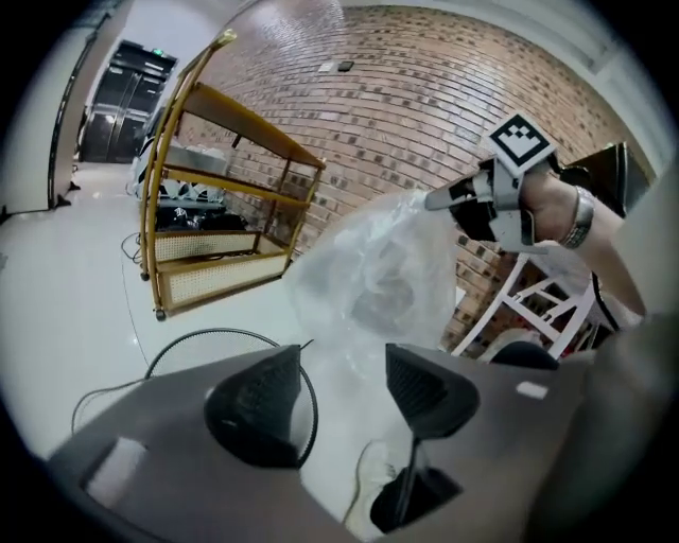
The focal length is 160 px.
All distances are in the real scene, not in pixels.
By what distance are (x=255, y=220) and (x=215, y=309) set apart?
70.8 cm

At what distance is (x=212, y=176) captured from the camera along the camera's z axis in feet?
1.586

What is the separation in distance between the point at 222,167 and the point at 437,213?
145.3 cm

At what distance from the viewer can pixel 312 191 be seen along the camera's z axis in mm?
772

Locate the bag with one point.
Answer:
(380, 277)

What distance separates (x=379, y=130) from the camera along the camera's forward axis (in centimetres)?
63.4

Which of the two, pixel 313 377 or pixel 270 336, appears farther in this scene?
pixel 270 336

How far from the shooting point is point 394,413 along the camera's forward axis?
43.0 cm

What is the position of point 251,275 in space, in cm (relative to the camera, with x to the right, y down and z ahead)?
(-40.8, 2.6, 66.2)

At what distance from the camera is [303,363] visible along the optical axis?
1.643 feet

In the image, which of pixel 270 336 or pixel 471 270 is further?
pixel 471 270

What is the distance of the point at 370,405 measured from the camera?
439 millimetres

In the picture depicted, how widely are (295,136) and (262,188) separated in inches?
16.05

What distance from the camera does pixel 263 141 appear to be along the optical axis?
0.520m

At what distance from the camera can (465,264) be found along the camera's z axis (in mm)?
622

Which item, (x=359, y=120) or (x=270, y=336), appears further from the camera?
(x=359, y=120)

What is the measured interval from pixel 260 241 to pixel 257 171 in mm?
512

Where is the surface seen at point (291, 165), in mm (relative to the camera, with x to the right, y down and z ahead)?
(-311, -620, 839)
